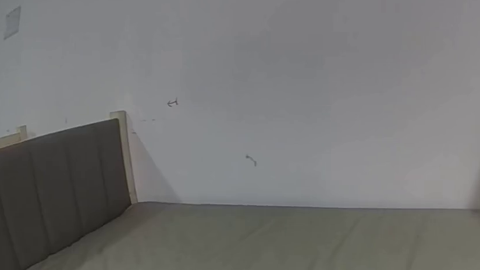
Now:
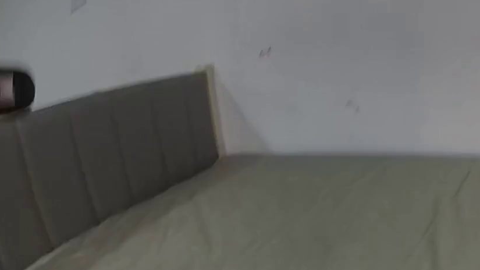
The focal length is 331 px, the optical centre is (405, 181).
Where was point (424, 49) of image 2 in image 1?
[317, 105]
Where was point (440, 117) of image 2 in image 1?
[332, 171]
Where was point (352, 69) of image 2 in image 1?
[251, 123]
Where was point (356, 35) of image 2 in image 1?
[255, 91]
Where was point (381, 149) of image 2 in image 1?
[279, 200]
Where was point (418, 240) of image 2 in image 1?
out of view
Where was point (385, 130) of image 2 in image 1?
[282, 182]
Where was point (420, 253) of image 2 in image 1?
out of view
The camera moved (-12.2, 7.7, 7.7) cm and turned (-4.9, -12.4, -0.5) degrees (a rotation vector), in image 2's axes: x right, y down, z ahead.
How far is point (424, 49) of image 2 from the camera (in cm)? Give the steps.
Match in image 1: (317, 105)
Lens distortion: too large to triangulate
Depth ~ 102.3 cm
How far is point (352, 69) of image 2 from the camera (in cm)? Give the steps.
Match in image 1: (251, 123)
Lens distortion: too large to triangulate
Depth ~ 108.7 cm
